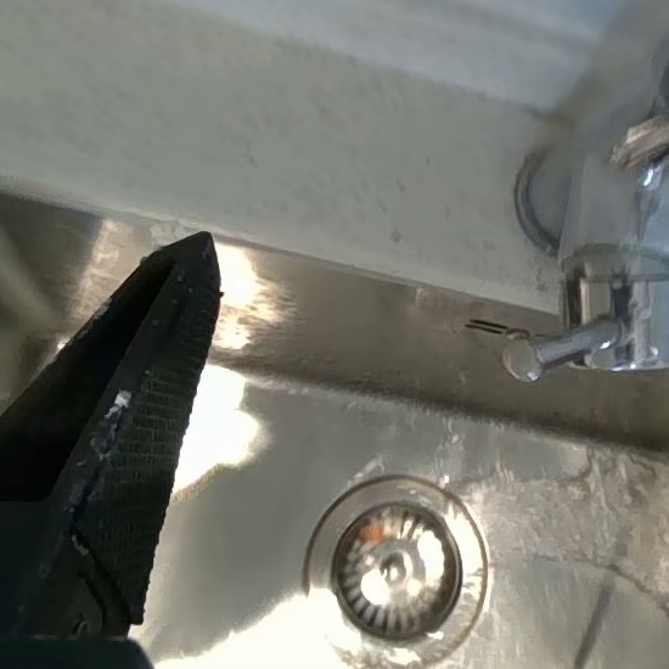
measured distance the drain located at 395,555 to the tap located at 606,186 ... 341 mm
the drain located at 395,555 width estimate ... 119 mm
